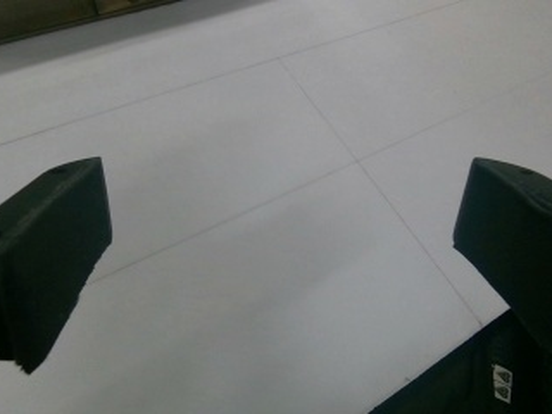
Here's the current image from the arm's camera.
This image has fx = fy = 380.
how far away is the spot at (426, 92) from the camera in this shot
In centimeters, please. ~25.7 centimeters.
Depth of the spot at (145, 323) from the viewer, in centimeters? ~16.4 centimeters.
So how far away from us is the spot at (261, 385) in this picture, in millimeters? ~160 millimeters.
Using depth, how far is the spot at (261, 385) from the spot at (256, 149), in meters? ~0.123 meters.
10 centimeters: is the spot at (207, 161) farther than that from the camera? Yes.
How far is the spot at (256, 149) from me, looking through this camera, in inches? ~8.5 inches.
